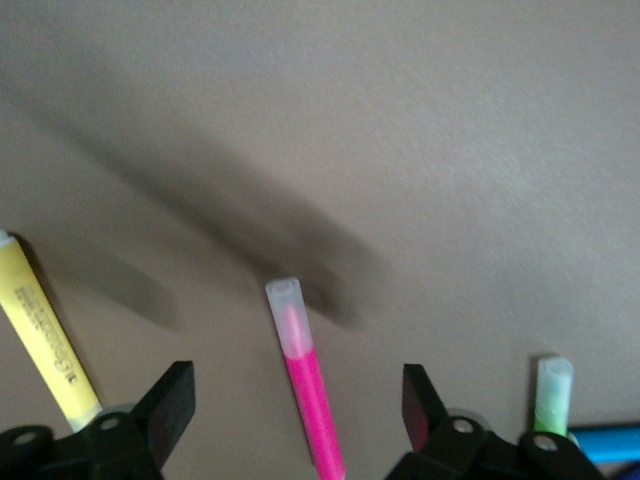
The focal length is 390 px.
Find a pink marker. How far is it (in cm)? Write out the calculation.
Location: (305, 385)
Opposite edges: (292, 384), (322, 376)
Span in pixels = √((322 − 292)² + (384 − 376)²) = 31 px
Real span ≈ 1.5 cm
Distance = focal length × real span / span in pixels = 390 × 1.5 / 31 = 18.9 cm
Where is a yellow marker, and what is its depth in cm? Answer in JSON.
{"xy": [45, 340], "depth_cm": 17.4}
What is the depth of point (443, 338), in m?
0.190
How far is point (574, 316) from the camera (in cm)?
18.7
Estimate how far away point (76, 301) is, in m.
0.178
